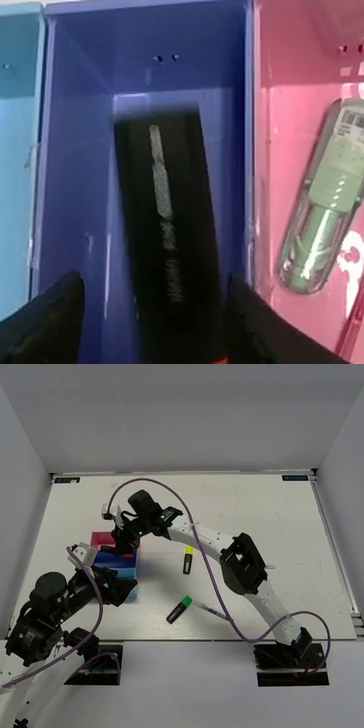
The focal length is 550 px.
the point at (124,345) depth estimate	242 millimeters
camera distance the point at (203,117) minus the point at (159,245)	106 millimeters
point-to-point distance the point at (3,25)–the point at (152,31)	58 millimeters
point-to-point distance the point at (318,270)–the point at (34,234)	116 millimeters
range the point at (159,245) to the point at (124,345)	106 millimeters
